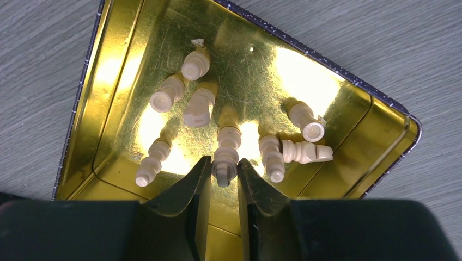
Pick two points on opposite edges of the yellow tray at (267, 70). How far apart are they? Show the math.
True span ~ 16.0 cm
Edge pixels: (76, 100), (393, 100)
Apparent span = 393 - 76 = 317 px
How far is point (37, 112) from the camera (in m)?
0.182
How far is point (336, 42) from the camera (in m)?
0.154
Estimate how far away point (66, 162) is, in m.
0.140
